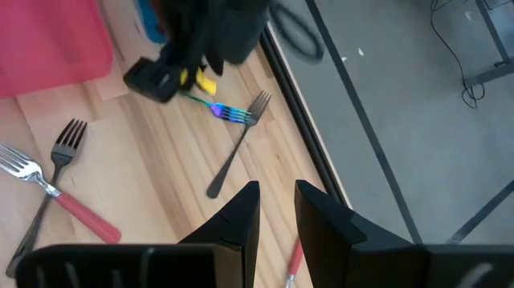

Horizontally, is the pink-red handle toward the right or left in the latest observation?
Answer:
left
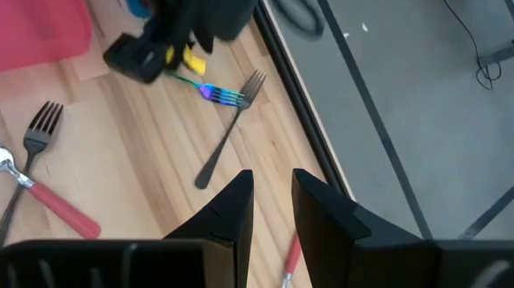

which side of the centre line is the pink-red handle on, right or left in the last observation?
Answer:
left
